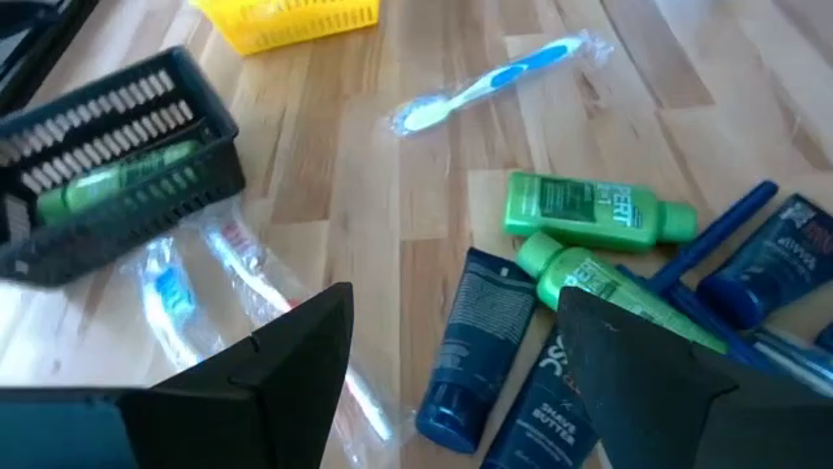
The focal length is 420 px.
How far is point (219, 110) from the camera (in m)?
0.247
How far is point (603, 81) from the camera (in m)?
0.311
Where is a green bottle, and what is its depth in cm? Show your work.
Pixel: (605, 215)
Endpoints: (507, 204), (697, 226)
Span in pixels = √((697 - 507)² + (226 - 204)²) = 191 px
Real span ≈ 9.9 cm
Depth = focal length × real span / span in pixels = 420 × 9.9 / 191 = 21.8 cm
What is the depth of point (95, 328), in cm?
23.7
